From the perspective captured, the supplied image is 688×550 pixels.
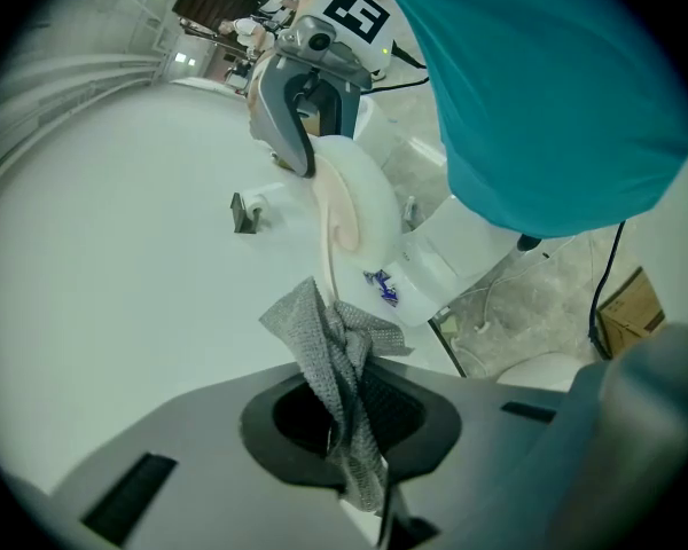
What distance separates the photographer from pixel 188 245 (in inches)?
19.27

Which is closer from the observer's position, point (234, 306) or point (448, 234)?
point (234, 306)

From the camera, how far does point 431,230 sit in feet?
2.602

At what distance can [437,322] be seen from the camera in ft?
3.763

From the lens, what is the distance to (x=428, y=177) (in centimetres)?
114.0

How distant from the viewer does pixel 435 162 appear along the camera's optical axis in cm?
109.1

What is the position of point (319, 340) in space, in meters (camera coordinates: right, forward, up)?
(-0.014, 0.094, -0.038)

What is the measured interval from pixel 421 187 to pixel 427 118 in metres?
0.620

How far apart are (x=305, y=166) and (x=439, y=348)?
4.397 feet

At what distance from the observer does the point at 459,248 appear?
705 mm

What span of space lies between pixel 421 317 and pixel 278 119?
74.9 cm

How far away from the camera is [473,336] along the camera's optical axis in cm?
104.3

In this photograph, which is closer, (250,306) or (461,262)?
(250,306)

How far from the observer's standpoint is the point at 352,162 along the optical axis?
0.109 metres

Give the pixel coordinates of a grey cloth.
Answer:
(334,353)

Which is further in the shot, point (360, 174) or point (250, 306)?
point (250, 306)

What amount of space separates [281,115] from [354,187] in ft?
0.272

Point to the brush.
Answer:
(353, 211)

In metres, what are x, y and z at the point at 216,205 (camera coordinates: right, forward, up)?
(-0.597, 0.663, 0.323)
